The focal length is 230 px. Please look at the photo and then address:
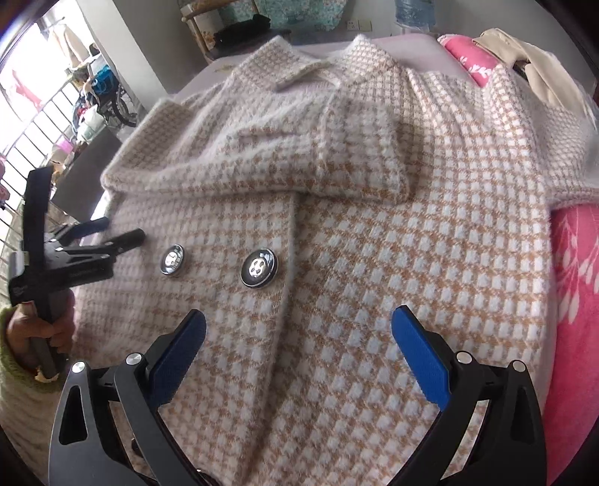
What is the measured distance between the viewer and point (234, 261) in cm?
15.9

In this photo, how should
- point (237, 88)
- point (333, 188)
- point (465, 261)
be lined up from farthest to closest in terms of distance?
point (237, 88) > point (333, 188) > point (465, 261)

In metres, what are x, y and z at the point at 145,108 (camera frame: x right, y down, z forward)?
(-1.098, -1.011, 1.166)

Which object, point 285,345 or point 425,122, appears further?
point 425,122

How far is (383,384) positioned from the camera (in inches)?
4.59

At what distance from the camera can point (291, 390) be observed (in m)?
0.125

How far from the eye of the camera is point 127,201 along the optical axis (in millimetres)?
227

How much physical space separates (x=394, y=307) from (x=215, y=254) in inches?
5.10

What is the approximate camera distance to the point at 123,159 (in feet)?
0.723

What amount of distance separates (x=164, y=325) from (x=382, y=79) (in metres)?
0.341

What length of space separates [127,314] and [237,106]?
248 millimetres

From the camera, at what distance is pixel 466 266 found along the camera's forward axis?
0.391 feet

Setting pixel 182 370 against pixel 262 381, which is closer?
pixel 182 370

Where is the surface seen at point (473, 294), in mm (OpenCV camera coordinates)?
(109, 29, 110)

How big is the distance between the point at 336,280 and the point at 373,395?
0.260 ft

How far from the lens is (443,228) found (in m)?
0.133

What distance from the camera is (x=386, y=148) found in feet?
0.502
